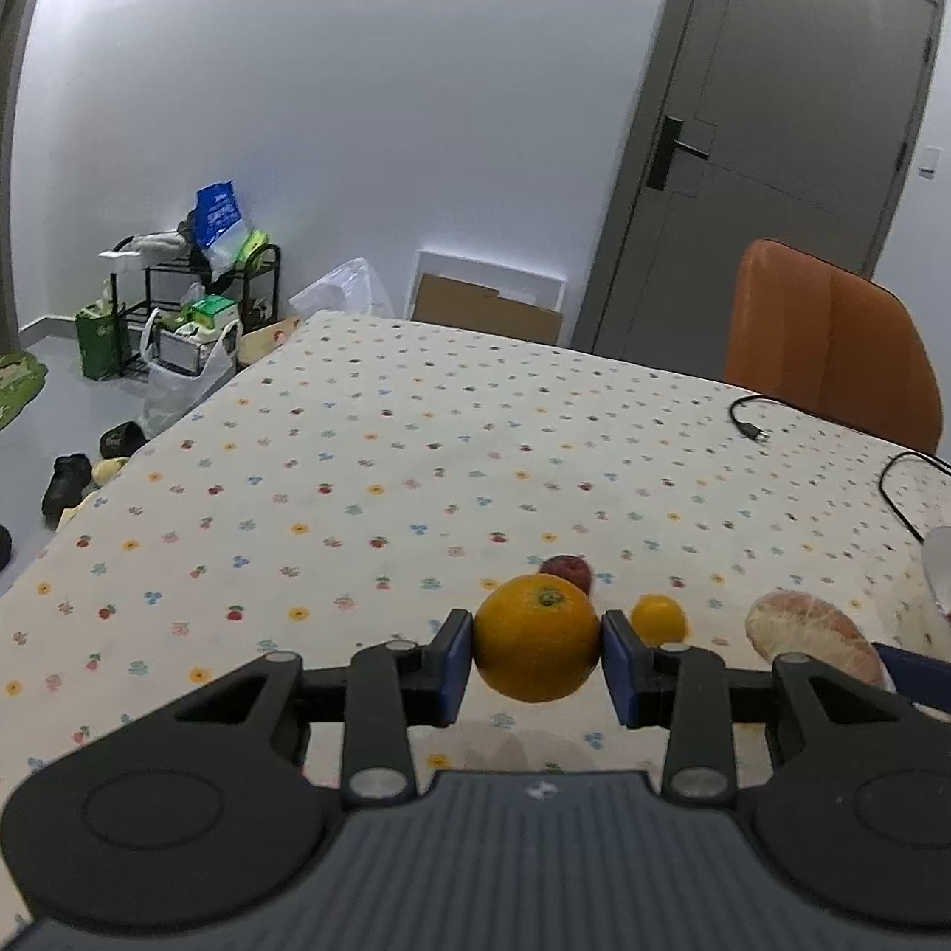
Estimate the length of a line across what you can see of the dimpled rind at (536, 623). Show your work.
Actual span ≈ 3.5 cm
Edges: (536, 573), (536, 702)
Span in the image = 702 - 573 = 129 px
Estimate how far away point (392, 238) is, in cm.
152.0
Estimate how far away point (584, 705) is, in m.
0.193
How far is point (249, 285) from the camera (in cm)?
144.2
